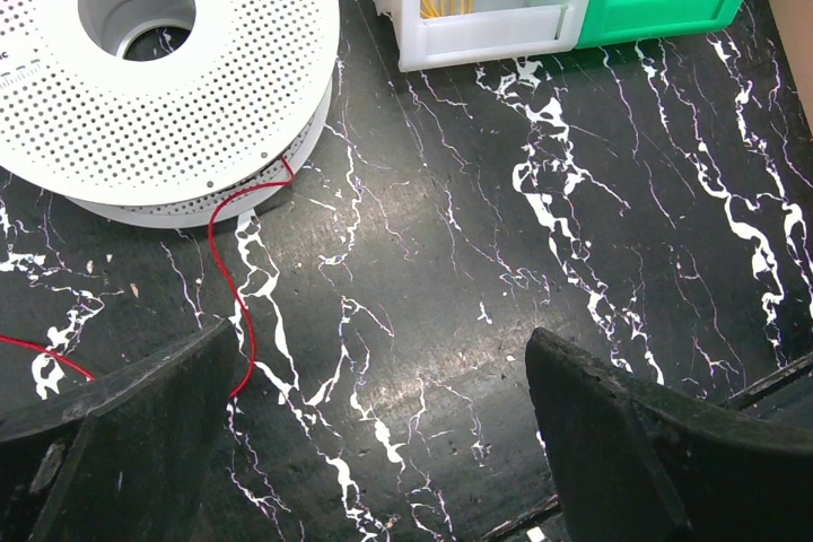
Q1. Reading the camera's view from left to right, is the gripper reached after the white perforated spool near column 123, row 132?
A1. yes

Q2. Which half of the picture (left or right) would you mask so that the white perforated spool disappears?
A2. left

